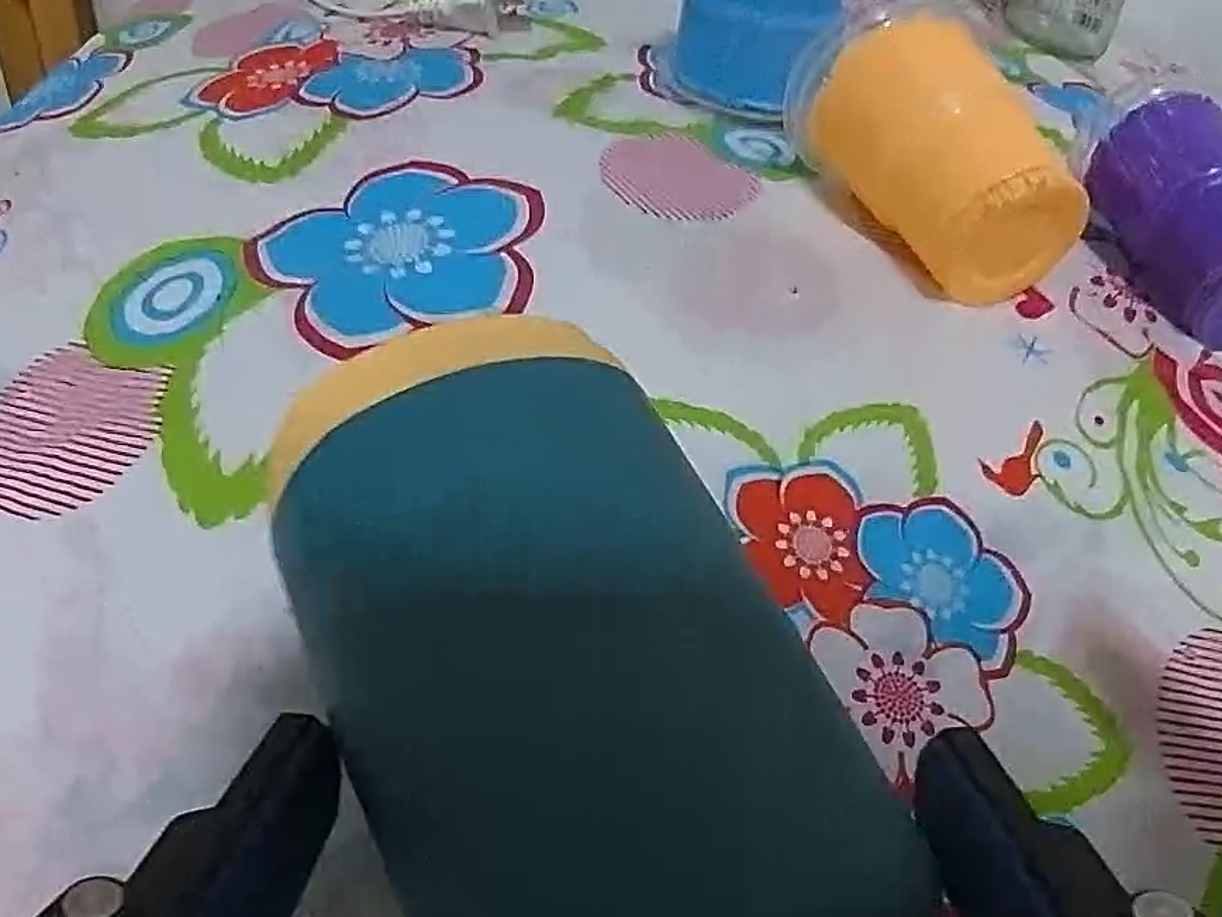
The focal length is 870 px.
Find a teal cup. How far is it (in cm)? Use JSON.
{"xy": [600, 751], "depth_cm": 8.9}
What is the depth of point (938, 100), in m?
0.217
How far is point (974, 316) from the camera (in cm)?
24.0
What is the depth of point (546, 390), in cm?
11.9
